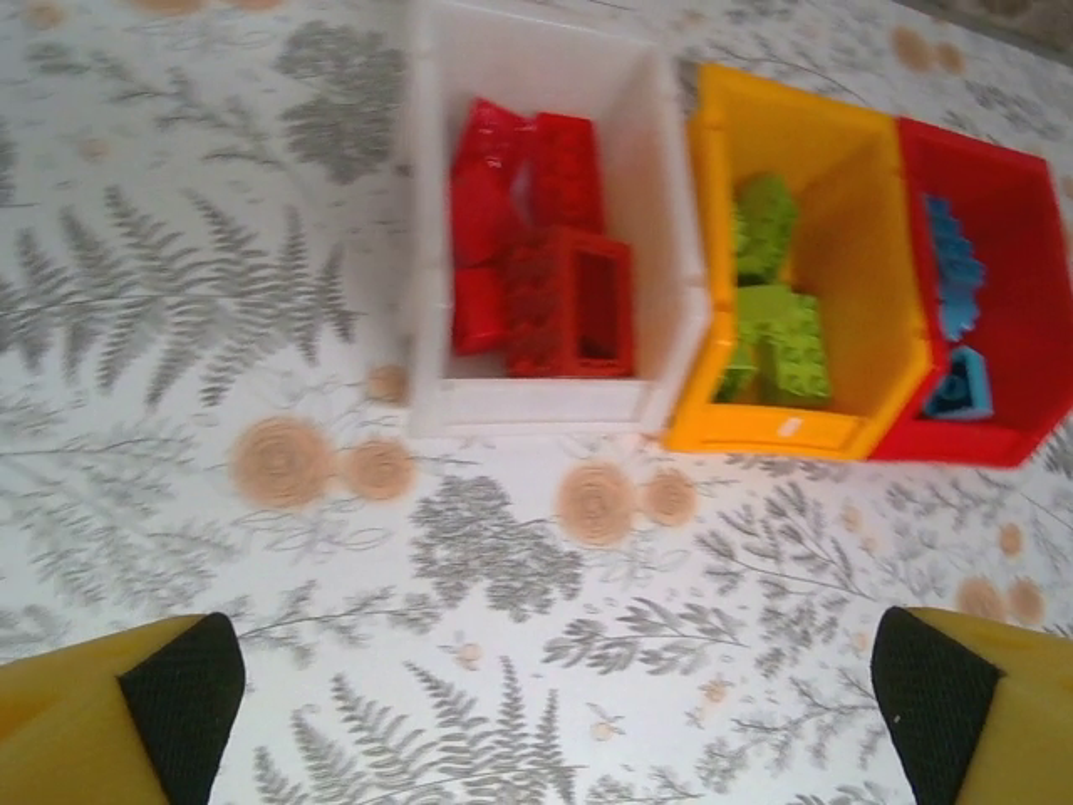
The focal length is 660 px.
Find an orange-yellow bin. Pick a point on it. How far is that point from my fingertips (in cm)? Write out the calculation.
Where the fingertips would meet: pixel (554, 642), depth ≈ 9.4 cm
Orange-yellow bin: pixel (832, 150), depth ≈ 35.6 cm
Ahead = object depth - fingertip depth = 35.6 - 9.4 = 26.2 cm
Right of the fingertips ≈ 15.8 cm
Down from the fingertips ≈ -17.4 cm
Distance = √(ahead² + right² + down²) = √(26.2² + 15.8² + (-17.4)²) = 35.2 cm
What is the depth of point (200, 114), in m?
0.300
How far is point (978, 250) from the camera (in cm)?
41.1
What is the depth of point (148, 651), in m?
0.077
